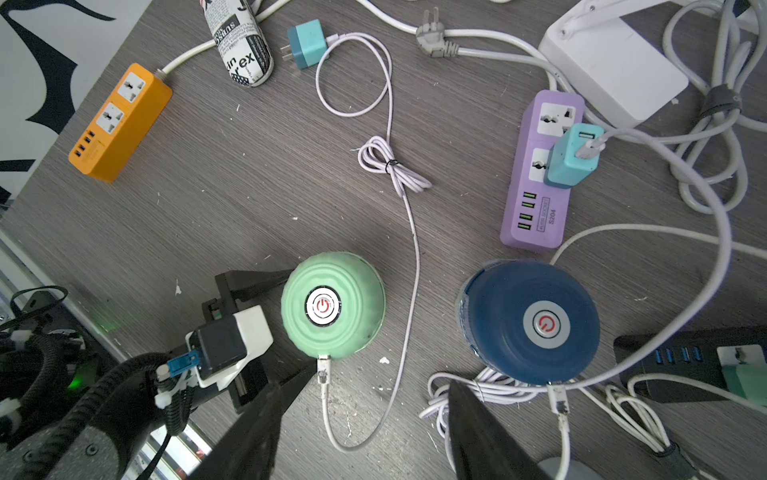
From the end effector's own viewpoint, up or down to point at the teal adapter seen at (568, 169)?
Up
Relative to the gripper, how far over to the left or right is the green grinder?
2.9 cm left
Is the teal adapter seen at (568, 169) leftward or rightward of the gripper?
Right
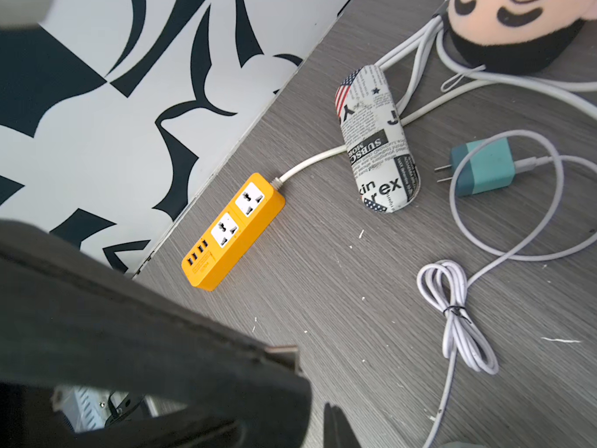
From the end effector's own viewpoint, up or down to point at the plush doll?
Up
Relative to the gripper, how far over to the left or right is the plush doll?
17.7 cm right
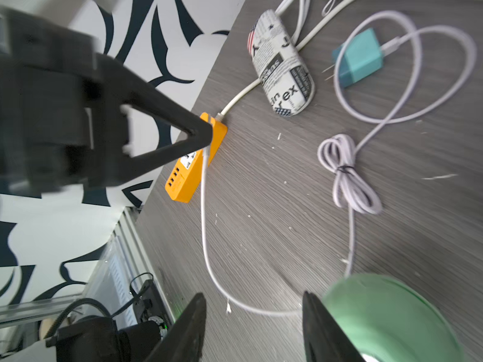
From the end effector's own viewpoint, up or down to point at the mint green grinder?
Down
Relative to the gripper, how far over to the left or right is the mint green grinder?
7.1 cm right
